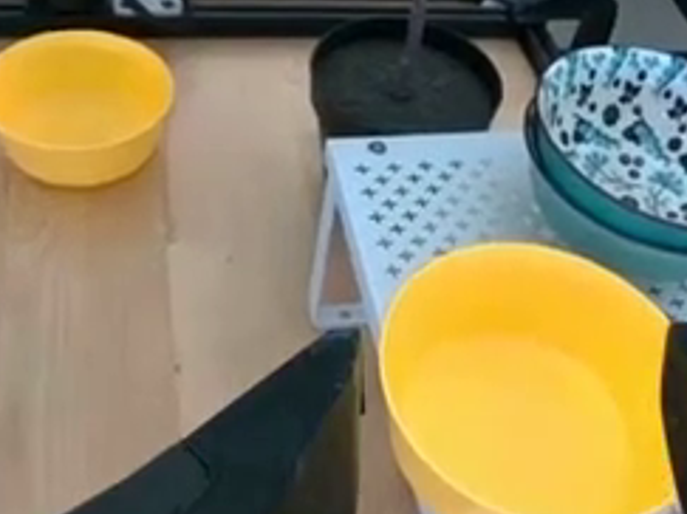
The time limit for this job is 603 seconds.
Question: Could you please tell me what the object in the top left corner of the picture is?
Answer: A yellow bowl

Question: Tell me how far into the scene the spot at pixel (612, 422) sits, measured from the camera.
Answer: 14.1 inches.

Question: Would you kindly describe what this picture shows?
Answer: A gripper's dark fingers are near a yellow bowl, with another yellow bowl, a black round container, a white perforated rack and stacked teal bowls on a wooden surface.

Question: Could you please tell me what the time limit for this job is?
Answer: The time limit for this job is 603 seconds.

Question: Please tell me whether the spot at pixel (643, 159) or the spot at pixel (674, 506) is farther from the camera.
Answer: The spot at pixel (643, 159).

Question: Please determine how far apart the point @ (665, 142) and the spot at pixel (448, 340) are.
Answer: 6.3 inches.

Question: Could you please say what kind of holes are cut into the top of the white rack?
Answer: Small cross-shaped holes

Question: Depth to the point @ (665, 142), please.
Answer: 17.0 inches.

